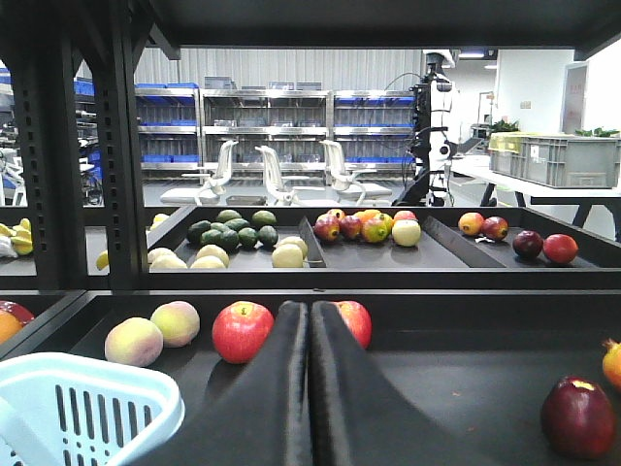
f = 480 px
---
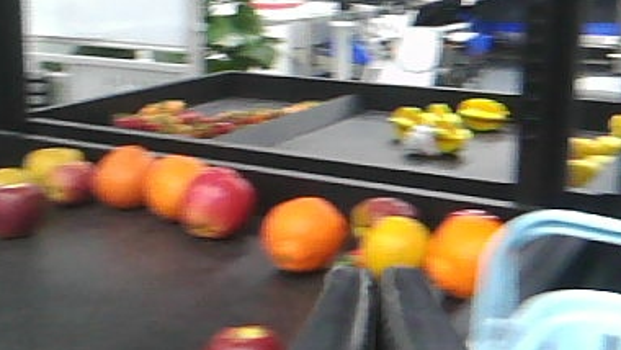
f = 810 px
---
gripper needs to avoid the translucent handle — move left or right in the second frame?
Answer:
left
